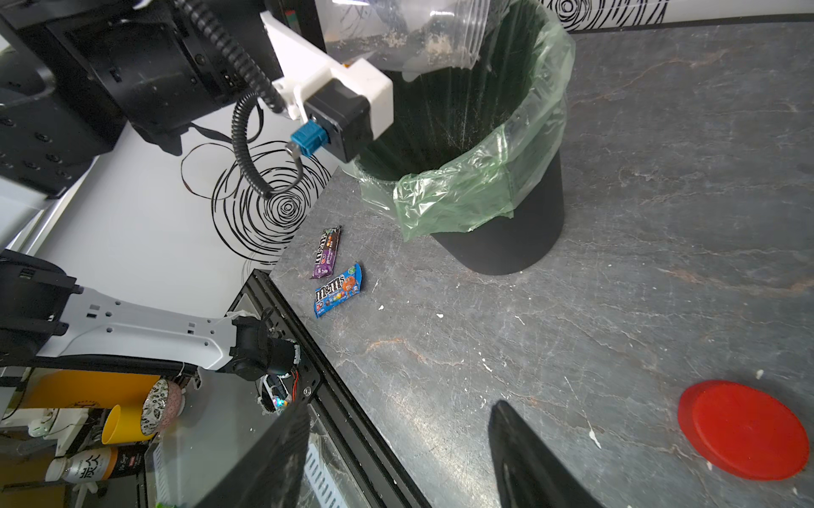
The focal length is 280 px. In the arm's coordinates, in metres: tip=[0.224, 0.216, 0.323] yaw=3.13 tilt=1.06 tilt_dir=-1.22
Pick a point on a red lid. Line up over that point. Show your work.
Red lid: at (736, 441)
Going straight down, the gripper lands at: (542, 417)
Error right in the image ≈ 0.147 m
Error up in the image ≈ -0.014 m
Image right, in the arm's axes = (cos(yaw), sin(yaw)) = (cos(3.13), sin(3.13)) = (-1.000, 0.012)
Image up, in the arm's axes = (-sin(yaw), cos(yaw)) = (-0.012, -1.000)
Move = error right × image right + error up × image up = 0.147 × (-1.000, 0.012) + (-0.014) × (-0.012, -1.000) = (-0.147, 0.016) m
New position = tip + move = (0.224, 0.216) + (-0.147, 0.016) = (0.077, 0.232) m
Length of the move = √((-0.147)² + 0.016²) = 0.148 m
Lined up before the move (within 0.02 m)? 0.148 ≥ 0.02, so no
